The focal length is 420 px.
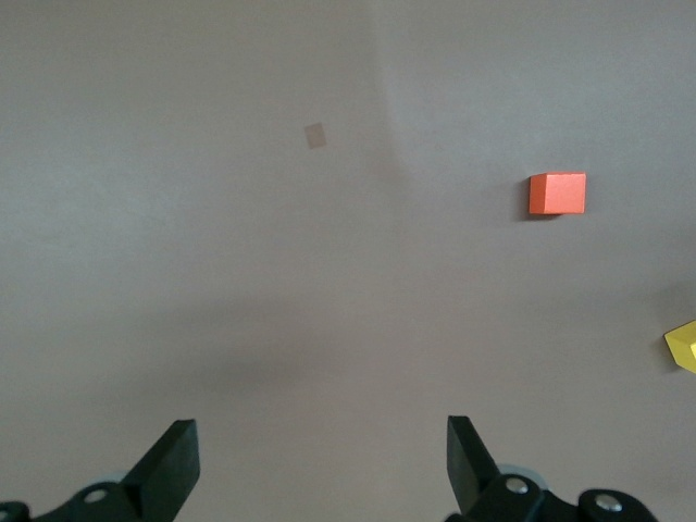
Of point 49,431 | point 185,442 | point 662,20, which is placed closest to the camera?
point 185,442

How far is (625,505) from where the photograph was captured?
0.09 metres

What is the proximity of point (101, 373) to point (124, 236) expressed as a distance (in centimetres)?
20.0

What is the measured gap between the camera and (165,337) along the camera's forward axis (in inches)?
22.99

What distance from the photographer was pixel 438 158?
1.789 ft

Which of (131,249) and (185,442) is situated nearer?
(185,442)

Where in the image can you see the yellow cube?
(683,346)

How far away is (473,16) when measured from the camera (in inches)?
20.53

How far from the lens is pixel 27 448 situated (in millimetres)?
610

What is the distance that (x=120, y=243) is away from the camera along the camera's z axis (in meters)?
0.57

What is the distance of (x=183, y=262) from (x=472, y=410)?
1.474ft

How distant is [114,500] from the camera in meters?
0.10

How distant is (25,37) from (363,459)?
0.72 metres

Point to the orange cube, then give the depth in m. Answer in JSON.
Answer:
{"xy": [558, 195], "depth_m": 0.502}

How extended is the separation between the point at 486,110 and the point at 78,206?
55.3 centimetres

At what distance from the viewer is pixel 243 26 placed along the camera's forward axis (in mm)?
527

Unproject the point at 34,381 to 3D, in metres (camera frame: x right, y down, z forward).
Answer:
(-0.453, 0.165, 0.596)

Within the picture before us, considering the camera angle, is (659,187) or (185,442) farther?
(659,187)

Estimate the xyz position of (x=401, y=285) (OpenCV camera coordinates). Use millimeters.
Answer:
(68, 27, 568)
